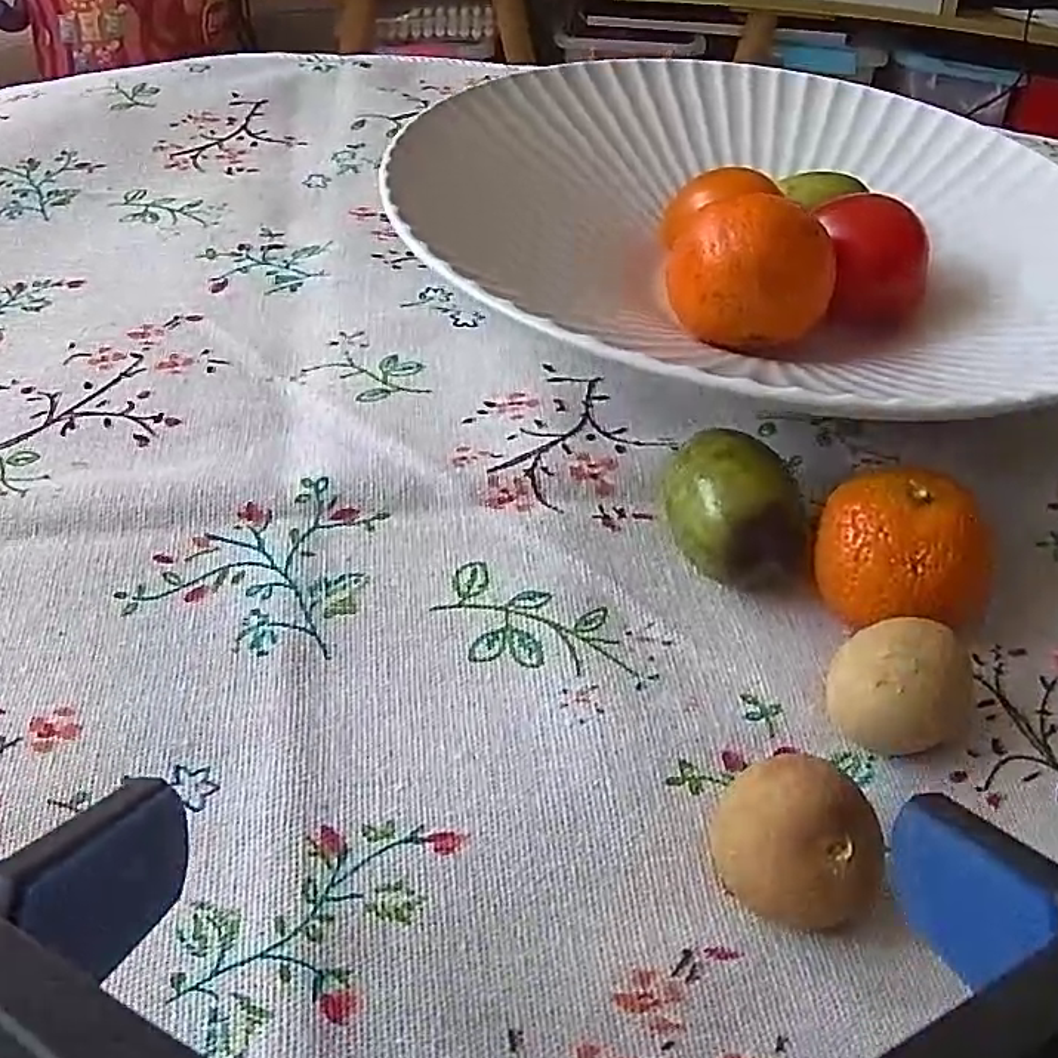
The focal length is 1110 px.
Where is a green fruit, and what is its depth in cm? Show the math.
Position in the image: (734, 508)
Edge pixels: (697, 435), (770, 582)
Size in the image = √((770 - 697)² + (582 - 435)²) = 164 px
Physical size ≈ 3.2 cm
Depth = focal length × physical size / size in the image = 1110 × 3.2 / 164 = 21.7 cm
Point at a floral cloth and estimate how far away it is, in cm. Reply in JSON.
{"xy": [93, 455], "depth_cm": 23.8}
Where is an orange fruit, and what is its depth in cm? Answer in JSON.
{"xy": [898, 540], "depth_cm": 19.7}
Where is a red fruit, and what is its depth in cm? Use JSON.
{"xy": [882, 240], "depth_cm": 26.9}
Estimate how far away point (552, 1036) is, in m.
0.147
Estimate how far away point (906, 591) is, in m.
0.196
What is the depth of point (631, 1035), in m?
0.147
